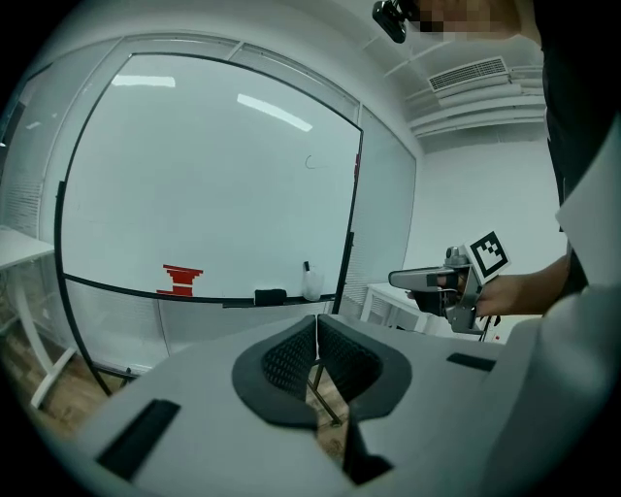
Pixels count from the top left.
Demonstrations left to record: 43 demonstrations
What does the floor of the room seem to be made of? The floor seems to be made of wood or wood-look planks.
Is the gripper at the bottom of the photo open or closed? The gripper looks closed, with its two finger tips meeting.
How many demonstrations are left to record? There are 43 demonstrations left to record.
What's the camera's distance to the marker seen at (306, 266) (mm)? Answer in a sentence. The camera is 590 millimetres from the marker seen at (306, 266).
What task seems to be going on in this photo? Someone seems to be handling hand-held gripper devices in front of a whiteboard, perhaps to record a demonstration.
